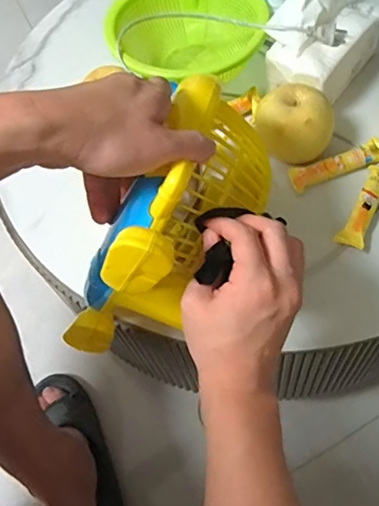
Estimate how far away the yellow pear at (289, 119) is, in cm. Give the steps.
Opposite edges: (294, 83), (294, 165)
Real size ≈ 10.5 cm
Size in the image = 165 - 83 = 82 px
Focal length ≈ 500 px
Depth = focal length × real size / size in the image = 500 × 10.5 / 82 = 64.0 cm
